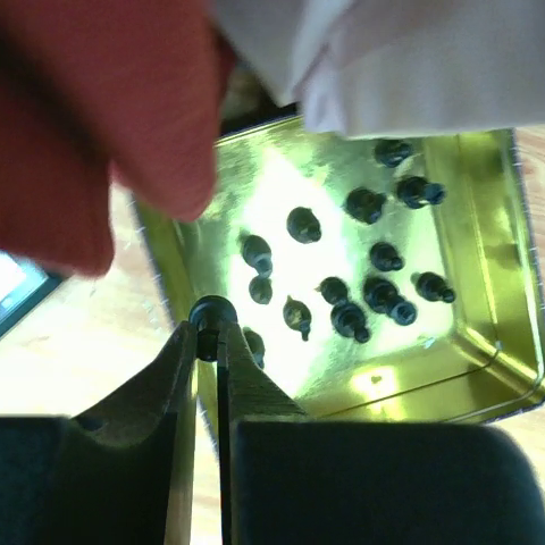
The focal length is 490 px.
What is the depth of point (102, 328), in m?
0.278
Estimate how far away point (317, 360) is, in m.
0.285
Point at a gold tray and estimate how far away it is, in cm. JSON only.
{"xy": [457, 368], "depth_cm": 28.5}
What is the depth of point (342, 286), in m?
0.273
